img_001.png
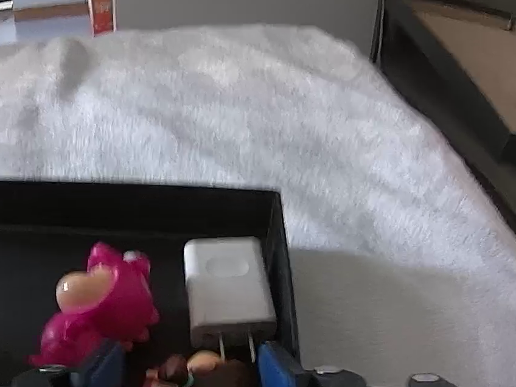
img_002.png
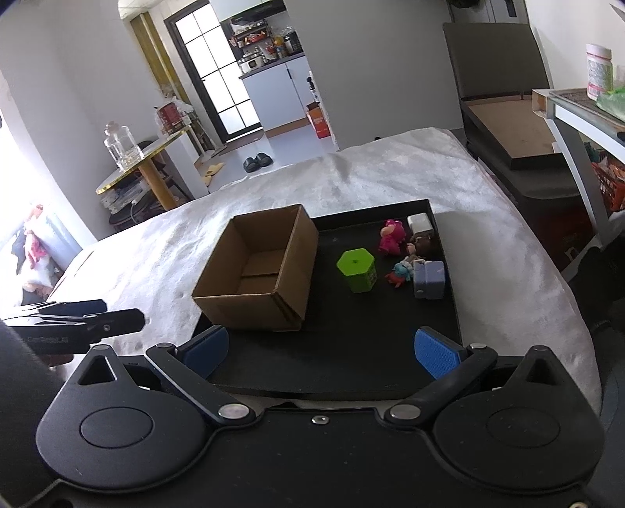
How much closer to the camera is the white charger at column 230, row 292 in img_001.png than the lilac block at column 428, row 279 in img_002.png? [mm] 172 millimetres.
